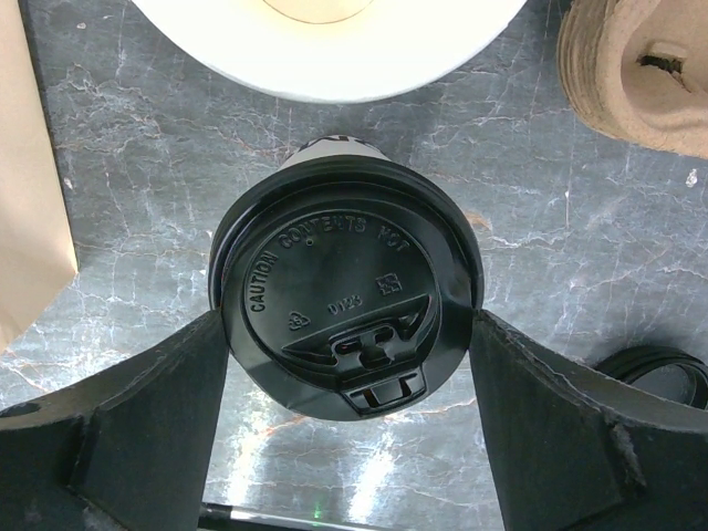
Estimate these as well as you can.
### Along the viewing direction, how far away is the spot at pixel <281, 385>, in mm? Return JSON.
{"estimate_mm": 154}

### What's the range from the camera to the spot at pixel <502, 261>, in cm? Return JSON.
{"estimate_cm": 27.9}

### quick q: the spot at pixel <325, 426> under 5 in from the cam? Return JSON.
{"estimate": false}

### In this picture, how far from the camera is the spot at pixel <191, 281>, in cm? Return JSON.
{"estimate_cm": 27.0}

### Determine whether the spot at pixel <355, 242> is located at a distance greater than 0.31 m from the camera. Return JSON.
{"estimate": false}

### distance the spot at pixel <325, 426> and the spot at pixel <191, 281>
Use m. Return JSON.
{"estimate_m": 0.138}

